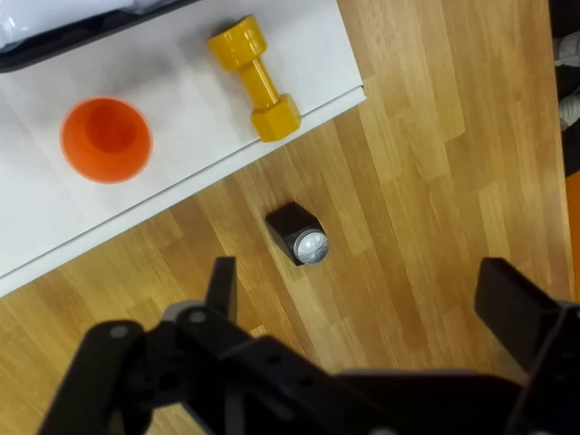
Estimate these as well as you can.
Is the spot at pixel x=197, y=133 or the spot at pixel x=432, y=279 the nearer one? the spot at pixel x=197, y=133
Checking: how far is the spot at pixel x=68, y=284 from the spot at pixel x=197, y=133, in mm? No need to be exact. 210 mm
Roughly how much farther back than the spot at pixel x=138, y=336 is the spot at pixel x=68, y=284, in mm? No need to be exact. 278 mm
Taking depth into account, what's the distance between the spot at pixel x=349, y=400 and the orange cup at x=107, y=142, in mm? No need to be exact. 223 mm
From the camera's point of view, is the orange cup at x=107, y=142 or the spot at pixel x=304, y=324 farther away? the spot at pixel x=304, y=324
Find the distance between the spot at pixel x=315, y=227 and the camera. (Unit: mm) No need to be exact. 381 mm
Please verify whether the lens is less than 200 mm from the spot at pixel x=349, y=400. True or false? true
